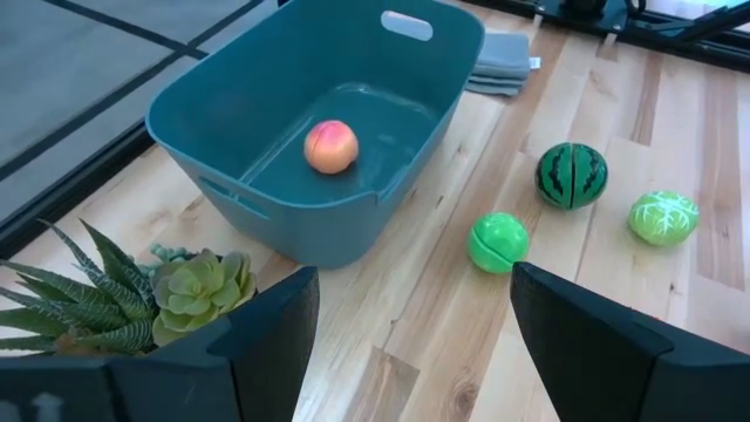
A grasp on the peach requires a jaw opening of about 53 mm.
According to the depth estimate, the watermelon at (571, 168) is 342 mm from the camera.
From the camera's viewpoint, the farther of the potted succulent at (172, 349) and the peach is the peach.
